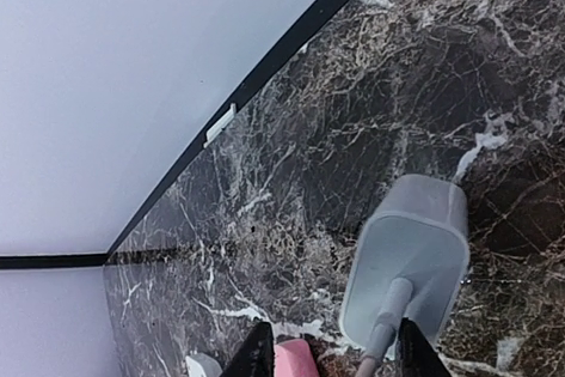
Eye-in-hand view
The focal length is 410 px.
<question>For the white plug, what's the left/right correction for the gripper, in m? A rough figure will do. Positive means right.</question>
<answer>-0.11</answer>
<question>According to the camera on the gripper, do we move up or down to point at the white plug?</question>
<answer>down</answer>
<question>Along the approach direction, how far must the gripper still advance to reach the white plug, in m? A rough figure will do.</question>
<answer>0.11</answer>
